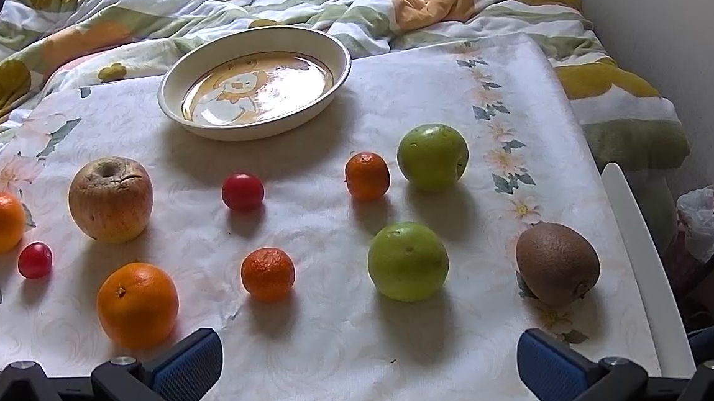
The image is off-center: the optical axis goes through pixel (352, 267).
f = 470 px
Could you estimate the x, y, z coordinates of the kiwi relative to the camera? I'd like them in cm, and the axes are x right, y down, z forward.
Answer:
(12.1, 2.5, 27.4)
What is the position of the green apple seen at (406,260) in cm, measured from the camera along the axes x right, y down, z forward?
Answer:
(2.4, 2.2, 27.1)
